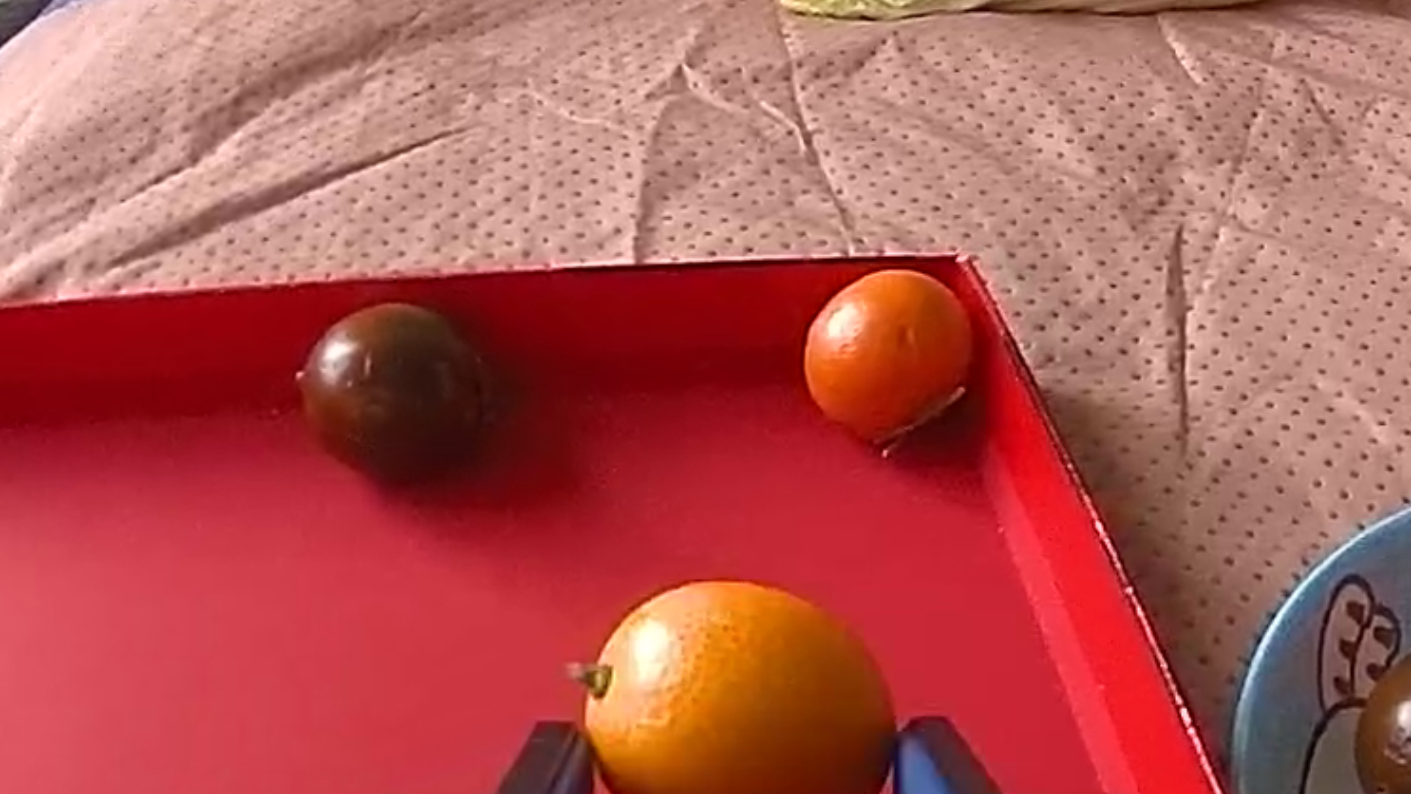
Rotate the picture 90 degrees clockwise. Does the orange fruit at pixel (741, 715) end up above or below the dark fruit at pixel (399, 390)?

below

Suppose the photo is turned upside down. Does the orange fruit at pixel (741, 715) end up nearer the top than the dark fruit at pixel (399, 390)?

yes

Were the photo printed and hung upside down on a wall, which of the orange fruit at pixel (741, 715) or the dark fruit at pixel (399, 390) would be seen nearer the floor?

the dark fruit

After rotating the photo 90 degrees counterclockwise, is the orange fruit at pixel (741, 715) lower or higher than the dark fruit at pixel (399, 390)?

higher

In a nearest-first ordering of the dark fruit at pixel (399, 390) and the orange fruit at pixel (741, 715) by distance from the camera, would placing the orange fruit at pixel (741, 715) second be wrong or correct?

wrong

